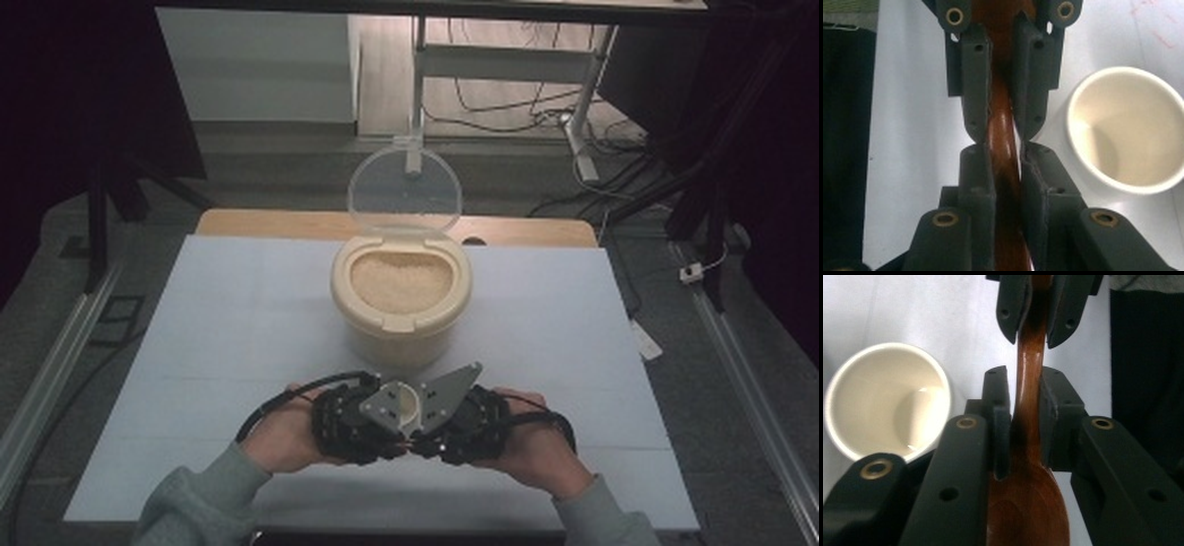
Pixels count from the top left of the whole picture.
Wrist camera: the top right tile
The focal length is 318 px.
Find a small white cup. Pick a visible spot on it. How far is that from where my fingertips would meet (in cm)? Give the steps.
Where the fingertips would meet: pixel (1001, 169), depth ≈ 11.2 cm
Small white cup: pixel (1132, 130), depth ≈ 18.5 cm
Forward = object depth − fingertip depth = 18.5 − 11.2 = 7.3 cm
Right of the fingertips ≈ 8.3 cm
Down from the fingertips ≈ -1.9 cm
Straight-line distance = √(forward² + right² + down²) = √(7.3² + 8.3² + (-1.9)²) = 11.2 cm
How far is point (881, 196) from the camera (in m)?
0.20
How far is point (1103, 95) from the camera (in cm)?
17.1
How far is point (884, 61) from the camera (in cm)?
22.2
